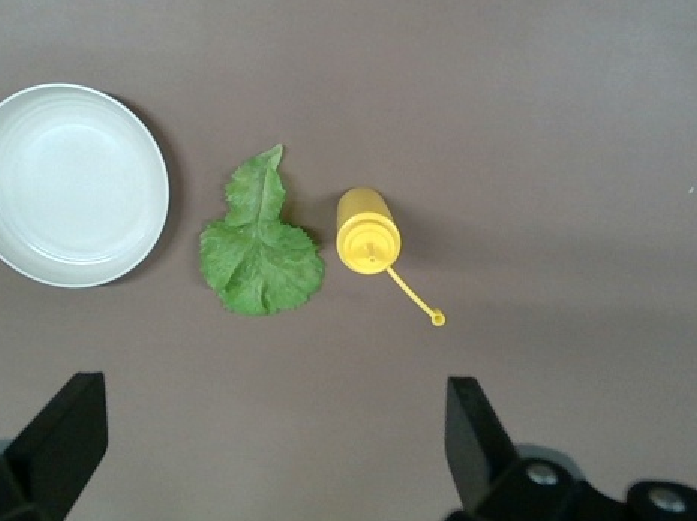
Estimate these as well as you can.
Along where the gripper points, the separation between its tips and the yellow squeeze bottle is 256mm.
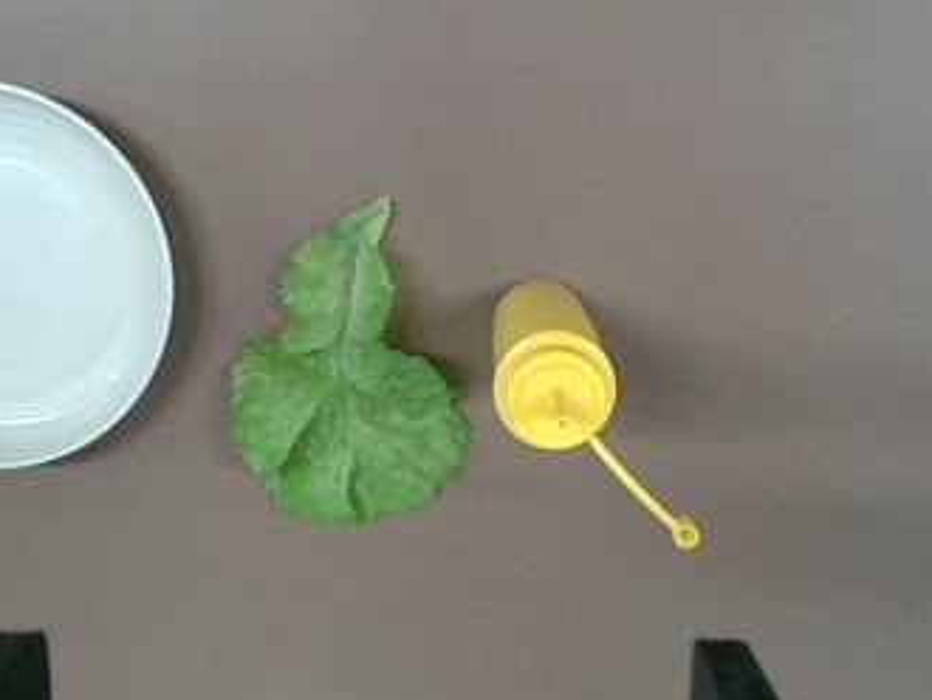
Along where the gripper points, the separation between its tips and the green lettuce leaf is 394mm.
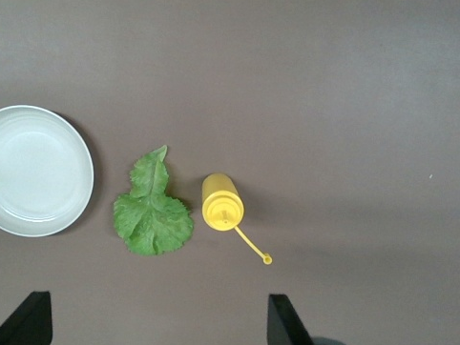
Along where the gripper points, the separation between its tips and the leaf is 394mm.
